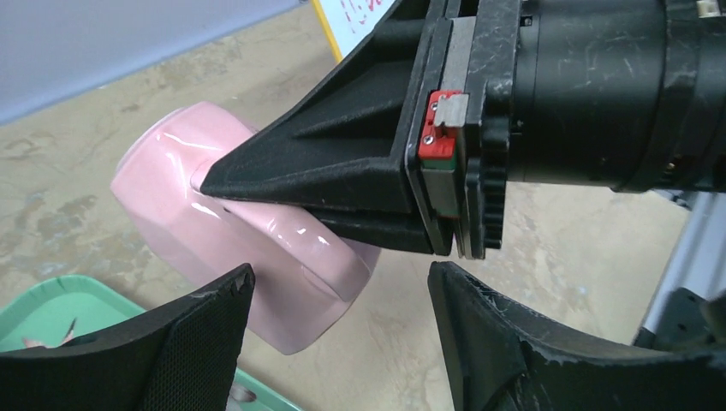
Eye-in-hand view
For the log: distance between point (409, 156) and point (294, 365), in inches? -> About 11.3 inches, straight-line.
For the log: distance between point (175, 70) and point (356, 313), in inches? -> About 18.1 inches, straight-line.
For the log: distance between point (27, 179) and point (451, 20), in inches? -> About 20.2 inches, straight-line.
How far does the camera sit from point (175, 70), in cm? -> 54.8 centimeters, roughly.
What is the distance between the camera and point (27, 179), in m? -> Roughly 0.412 meters.
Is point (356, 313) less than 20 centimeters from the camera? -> no
